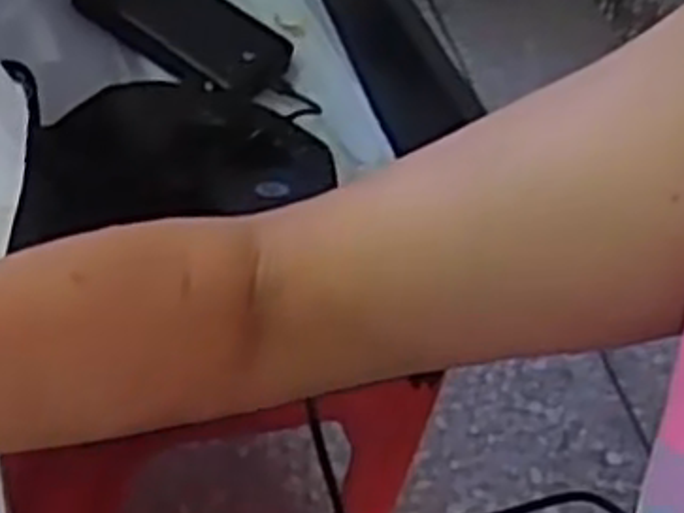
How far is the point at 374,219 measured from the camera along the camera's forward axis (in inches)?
15.04

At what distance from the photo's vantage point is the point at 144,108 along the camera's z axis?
761mm

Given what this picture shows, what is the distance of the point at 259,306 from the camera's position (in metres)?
0.418

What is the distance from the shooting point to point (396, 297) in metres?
0.383

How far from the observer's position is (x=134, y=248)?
1.309ft

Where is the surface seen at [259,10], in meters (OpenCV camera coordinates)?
(-0.063, -0.180, 0.905)

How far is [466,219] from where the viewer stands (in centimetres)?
36.3

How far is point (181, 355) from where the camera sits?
0.406m

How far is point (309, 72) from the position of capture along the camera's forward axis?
87.1 cm

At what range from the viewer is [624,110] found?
333 millimetres

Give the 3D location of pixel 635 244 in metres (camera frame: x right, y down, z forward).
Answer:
(0.072, -0.003, 0.337)
